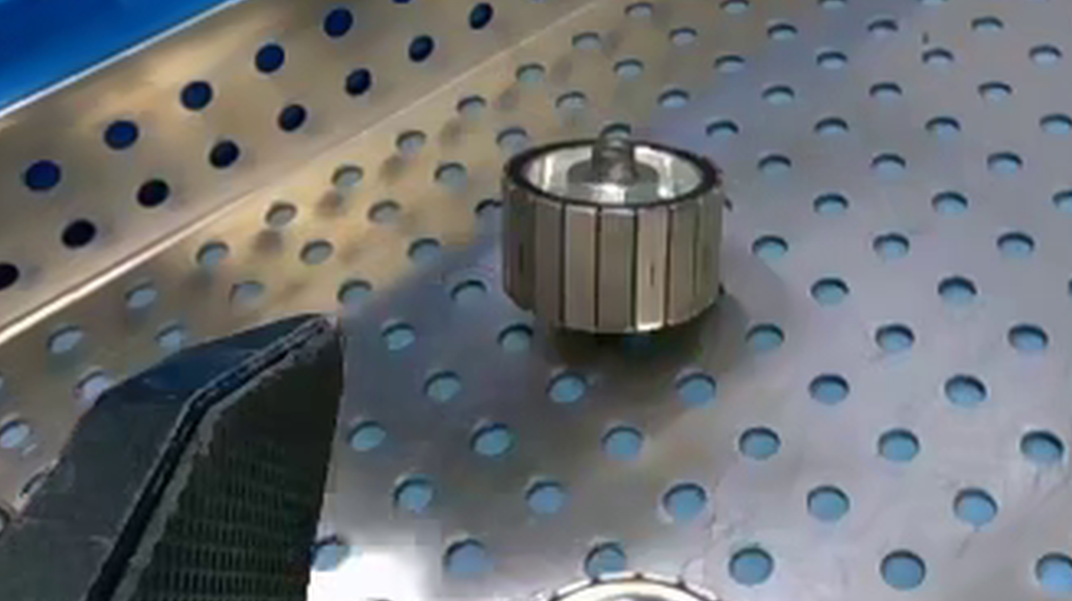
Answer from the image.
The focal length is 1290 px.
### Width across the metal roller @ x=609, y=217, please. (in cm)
Approximately 3.4 cm.

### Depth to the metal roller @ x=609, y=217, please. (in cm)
19.2 cm, roughly.

